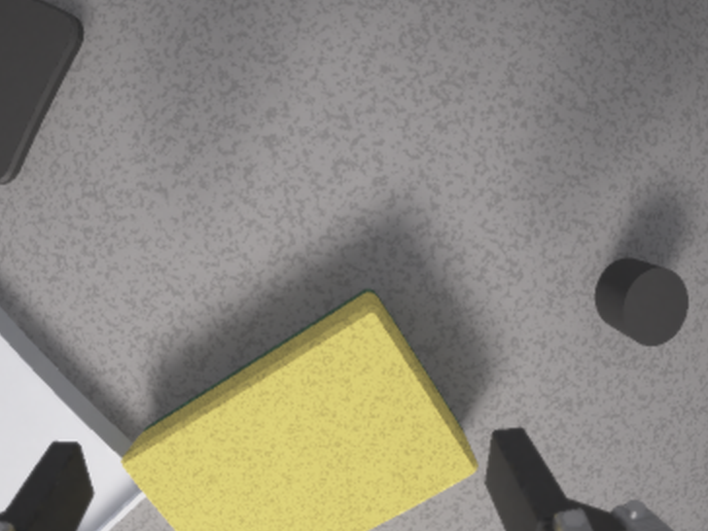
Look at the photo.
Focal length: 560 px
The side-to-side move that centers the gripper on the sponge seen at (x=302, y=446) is 4mm to the right.
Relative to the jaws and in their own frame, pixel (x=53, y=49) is 87mm to the left, 116mm up and 80mm forward.
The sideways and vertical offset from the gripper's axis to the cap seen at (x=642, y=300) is 119mm to the right and 32mm up.
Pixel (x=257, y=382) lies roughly 42mm from the fingertips.
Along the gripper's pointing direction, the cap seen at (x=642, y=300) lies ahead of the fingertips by 39mm.
